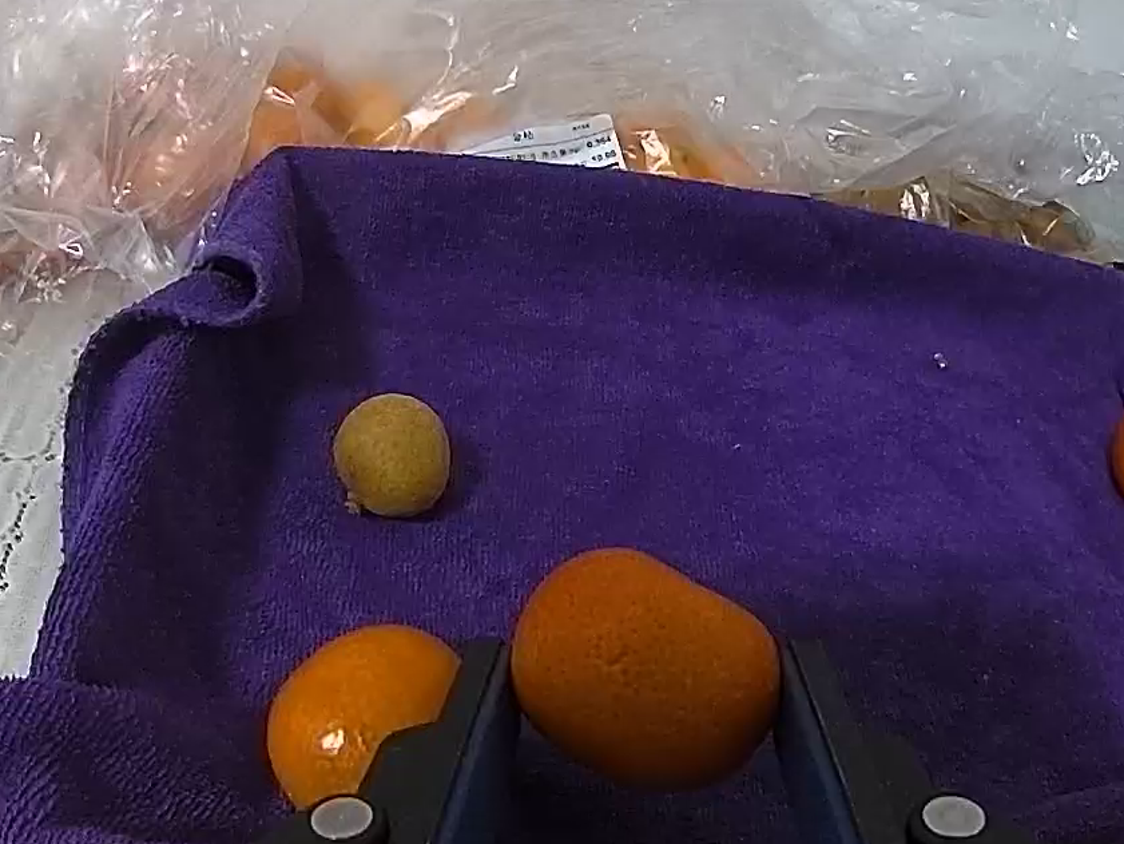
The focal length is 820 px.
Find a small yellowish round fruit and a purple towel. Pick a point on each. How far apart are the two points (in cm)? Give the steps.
Small yellowish round fruit: pixel (393, 444), depth ≈ 16.1 cm
Purple towel: pixel (854, 420), depth ≈ 23.1 cm
Offset in the image plane ≈ 11.1 cm
Depth offset = 23.1 − 16.1 = 7.0 cm
Straight-line distance = √(offset in the image plane² + depth offset²) = √(11.1² + 7.0²) = 13.1 cm
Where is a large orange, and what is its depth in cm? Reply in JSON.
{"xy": [364, 685], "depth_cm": 11.1}
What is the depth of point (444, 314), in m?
0.225
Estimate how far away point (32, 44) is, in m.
0.177
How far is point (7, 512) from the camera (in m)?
0.149
